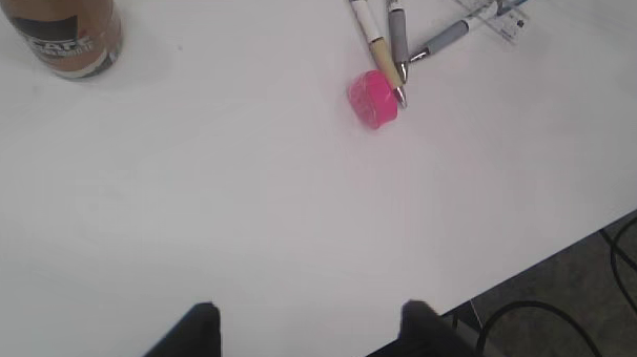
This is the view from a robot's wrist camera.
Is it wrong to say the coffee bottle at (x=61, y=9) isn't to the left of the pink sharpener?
Yes.

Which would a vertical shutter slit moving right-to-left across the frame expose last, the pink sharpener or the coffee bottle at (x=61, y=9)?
The coffee bottle.

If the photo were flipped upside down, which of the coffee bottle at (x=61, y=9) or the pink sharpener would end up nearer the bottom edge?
The coffee bottle.

